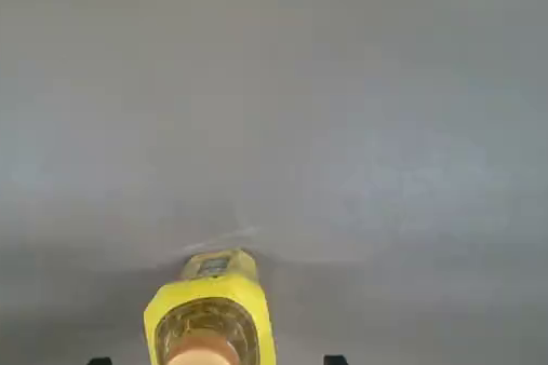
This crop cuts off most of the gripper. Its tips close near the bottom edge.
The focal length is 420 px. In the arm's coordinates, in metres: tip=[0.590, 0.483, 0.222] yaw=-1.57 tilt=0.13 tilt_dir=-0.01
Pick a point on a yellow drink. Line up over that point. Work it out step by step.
Yellow drink: pixel (209, 329)
Where the gripper would land: (221, 364)
Error right in the image ≈ -0.005 m
Error up in the image ≈ 0.013 m
Image right, in the arm's axes = (cos(yaw), sin(yaw)) = (cos(-1.57), sin(-1.57)) = (0.001, -1.000)
Image up, in the arm's axes = (-sin(yaw), cos(yaw)) = (1.000, 0.001)
Move = error right × image right + error up × image up = -0.005 × (0.001, -1.000) + 0.013 × (1.000, 0.001) = (0.013, 0.005) m
New position = tip + move = (0.590, 0.483) + (0.013, 0.005) = (0.603, 0.488) m
Length of the move = √(0.013² + 0.005²) = 0.014 m
Lined up already (within 0.02 m)? 0.014 < 0.02, so yes
